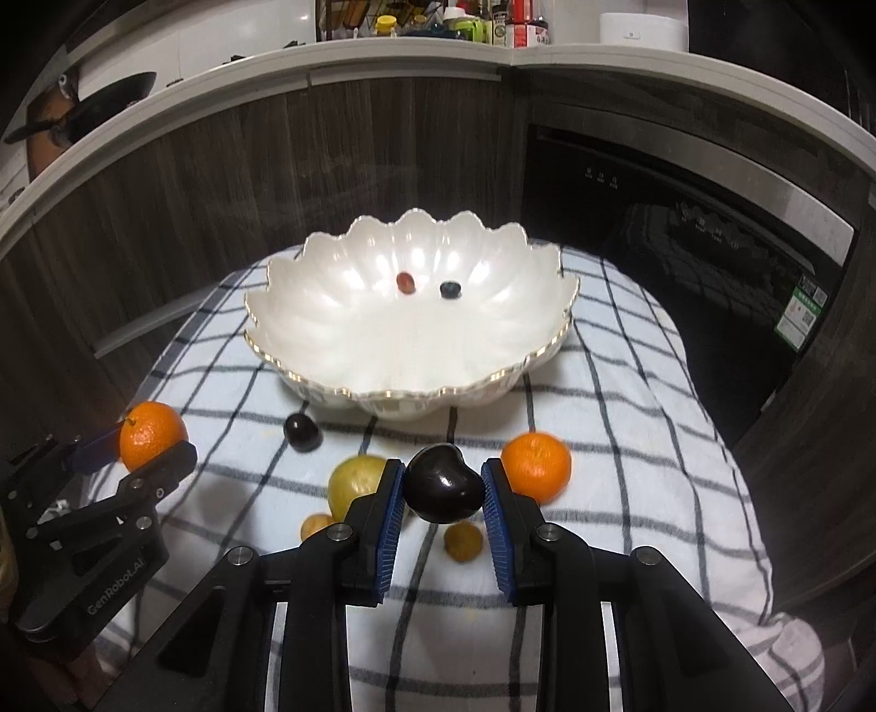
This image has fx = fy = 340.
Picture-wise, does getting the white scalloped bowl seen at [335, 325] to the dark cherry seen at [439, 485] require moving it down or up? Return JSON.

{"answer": "down"}

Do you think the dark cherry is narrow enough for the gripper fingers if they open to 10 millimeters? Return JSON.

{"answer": false}

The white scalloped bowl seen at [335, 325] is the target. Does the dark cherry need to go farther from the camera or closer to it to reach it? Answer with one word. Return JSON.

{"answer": "farther"}

